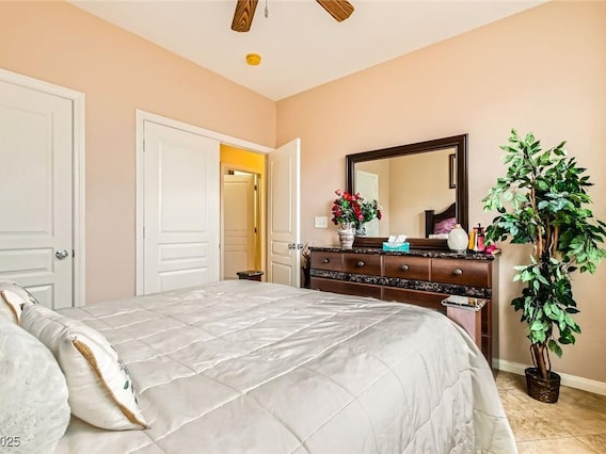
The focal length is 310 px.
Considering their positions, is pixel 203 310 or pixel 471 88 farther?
pixel 471 88

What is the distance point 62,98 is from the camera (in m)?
2.35

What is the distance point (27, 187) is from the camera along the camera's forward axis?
2.19m

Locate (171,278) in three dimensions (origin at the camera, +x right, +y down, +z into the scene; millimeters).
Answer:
(-1283, 505, 3046)

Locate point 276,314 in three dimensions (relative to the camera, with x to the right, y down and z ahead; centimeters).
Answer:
(-12, 39, 140)

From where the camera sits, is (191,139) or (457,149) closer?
(457,149)

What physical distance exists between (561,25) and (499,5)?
17.9 inches

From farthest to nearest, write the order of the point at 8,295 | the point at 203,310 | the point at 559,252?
1. the point at 559,252
2. the point at 203,310
3. the point at 8,295

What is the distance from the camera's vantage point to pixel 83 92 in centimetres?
245

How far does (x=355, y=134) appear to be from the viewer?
11.2 ft

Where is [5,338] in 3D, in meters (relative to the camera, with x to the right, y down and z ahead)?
(-0.53, 0.20, 0.56)

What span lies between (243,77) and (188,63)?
2.00 feet

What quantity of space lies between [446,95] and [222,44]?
82.4 inches

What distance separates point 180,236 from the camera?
314cm

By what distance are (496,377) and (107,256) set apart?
322cm

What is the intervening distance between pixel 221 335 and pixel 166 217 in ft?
7.20

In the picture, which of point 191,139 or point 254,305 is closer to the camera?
point 254,305

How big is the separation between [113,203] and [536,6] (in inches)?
145

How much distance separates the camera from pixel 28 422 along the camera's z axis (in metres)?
0.52

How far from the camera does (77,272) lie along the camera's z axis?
2.39 meters

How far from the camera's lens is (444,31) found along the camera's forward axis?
2.71 m

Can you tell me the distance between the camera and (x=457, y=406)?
48.8 inches

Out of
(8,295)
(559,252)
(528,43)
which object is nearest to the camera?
(8,295)
